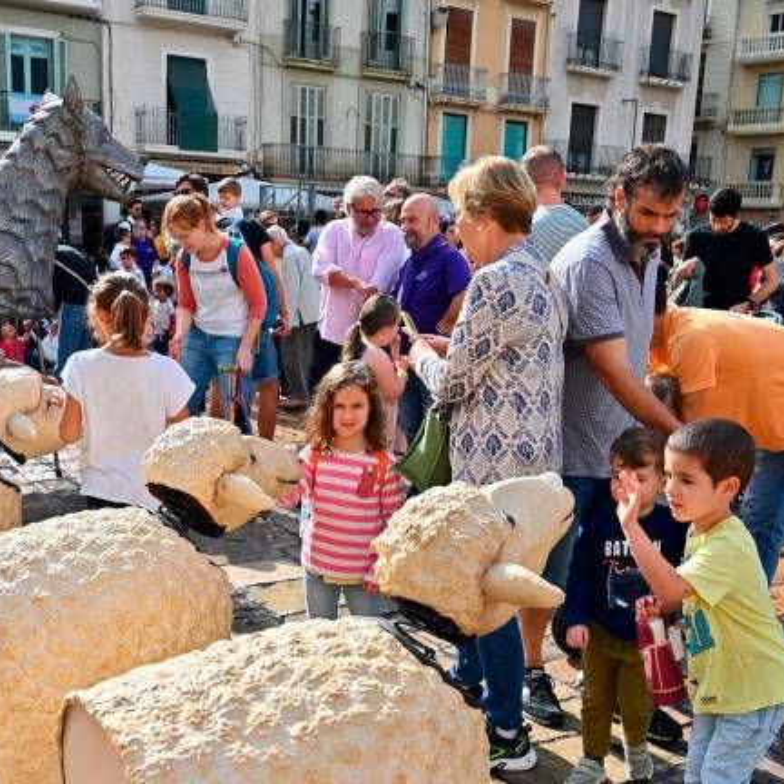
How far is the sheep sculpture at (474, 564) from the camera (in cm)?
163.8
